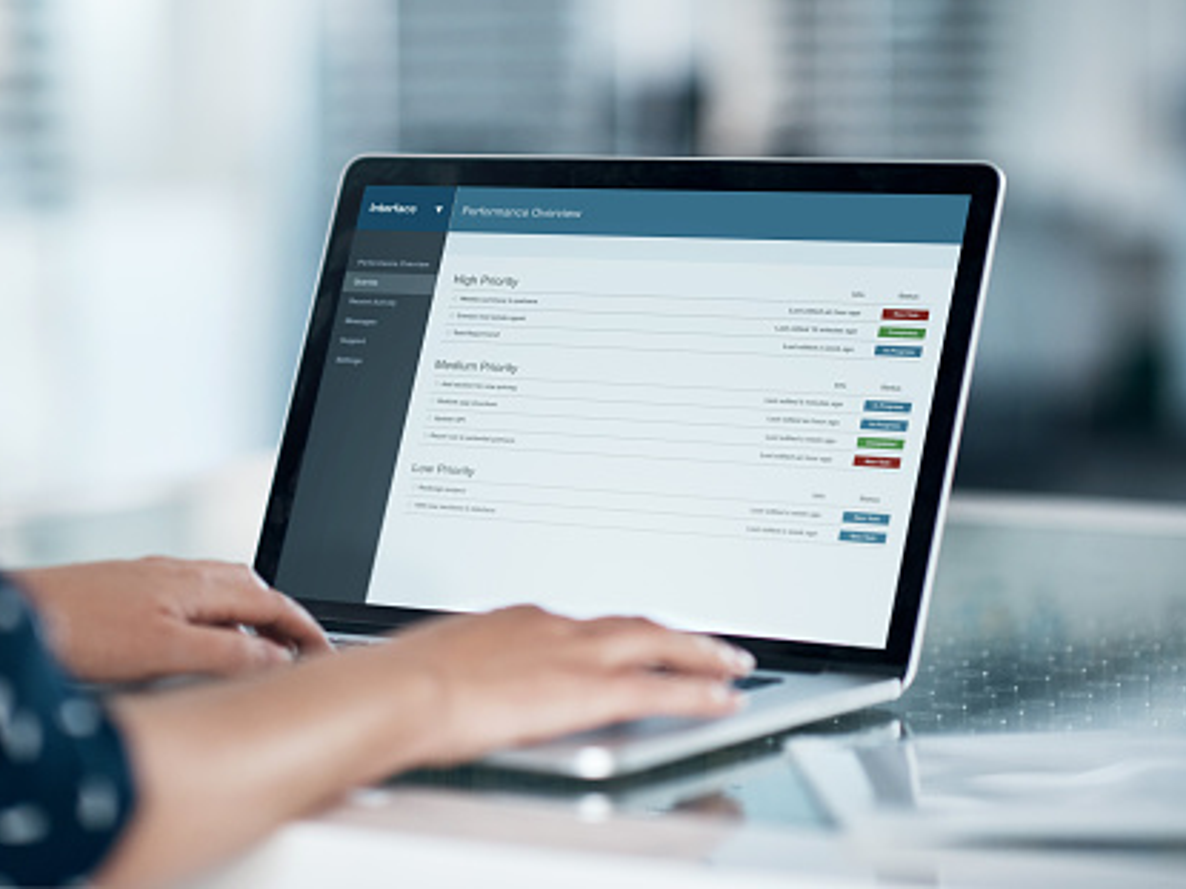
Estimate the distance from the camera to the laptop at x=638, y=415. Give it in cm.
133

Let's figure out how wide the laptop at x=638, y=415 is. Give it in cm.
30

